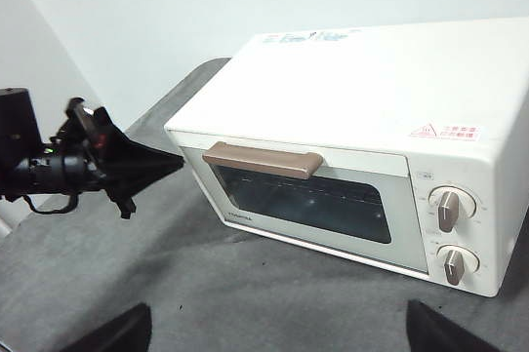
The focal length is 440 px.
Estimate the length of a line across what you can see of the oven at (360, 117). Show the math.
Actual span ≈ 27.0 cm
Endpoints: (324, 251), (386, 26)
Span in pixels = sqrt((386 - 324)^2 + (251 - 26)^2) = 233 px
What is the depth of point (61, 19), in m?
1.32
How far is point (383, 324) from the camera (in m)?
0.47
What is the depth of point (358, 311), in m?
0.49
